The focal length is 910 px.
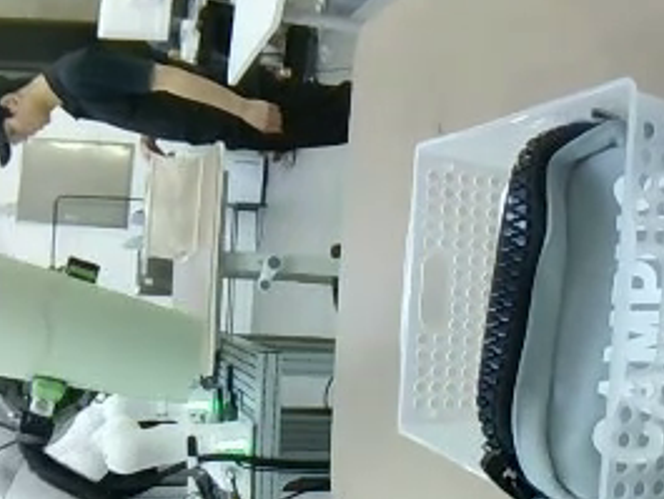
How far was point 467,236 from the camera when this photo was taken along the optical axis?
0.67 metres

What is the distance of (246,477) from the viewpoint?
82.79 inches

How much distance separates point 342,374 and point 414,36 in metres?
0.42

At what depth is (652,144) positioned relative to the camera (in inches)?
15.43

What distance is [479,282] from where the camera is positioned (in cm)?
66.5

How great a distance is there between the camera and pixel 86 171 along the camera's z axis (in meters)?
5.87

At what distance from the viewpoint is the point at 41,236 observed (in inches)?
227.36

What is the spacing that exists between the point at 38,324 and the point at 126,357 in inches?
2.68

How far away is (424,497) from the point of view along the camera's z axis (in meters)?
0.80

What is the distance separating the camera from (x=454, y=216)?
2.180 feet

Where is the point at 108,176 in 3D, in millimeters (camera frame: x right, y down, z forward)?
(-1474, -502, 5894)

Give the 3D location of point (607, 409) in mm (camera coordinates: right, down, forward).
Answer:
(124, 71, 391)

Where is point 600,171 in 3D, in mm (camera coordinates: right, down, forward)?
(131, -40, 434)

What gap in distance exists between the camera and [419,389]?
0.66 metres

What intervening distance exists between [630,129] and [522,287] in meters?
0.10
